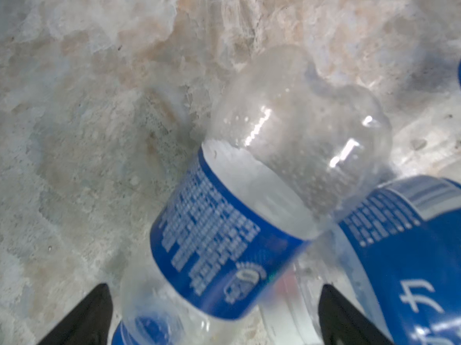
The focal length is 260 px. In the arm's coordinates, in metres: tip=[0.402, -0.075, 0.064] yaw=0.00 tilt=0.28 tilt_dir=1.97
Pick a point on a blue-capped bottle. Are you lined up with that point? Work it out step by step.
Blue-capped bottle: pixel (212, 252)
Going straight down, the gripper lands at: (211, 298)
Offset right in the picture ≈ 0.000 m
Offset up in the picture ≈ 0.019 m
Picture right, in the arm's axes = (cos(yaw), sin(yaw)) = (cos(0.00), sin(0.00)) = (1.000, 0.000)
Picture up, in the arm's axes = (-sin(yaw), cos(yaw)) = (0.000, 1.000)
Move = offset right * picture right + offset up * picture up = 0.000 * (1.000, 0.000) + 0.019 * (0.000, 1.000) = (0.000, 0.019) m
Goal = tip + move = (0.402, -0.075) + (0.000, 0.019) = (0.402, -0.056) m
Length of the move = sqrt(0.000^2 + 0.019^2) = 0.019 m
Lined up (within 0.02 m)? 0.019 < 0.02, so yes
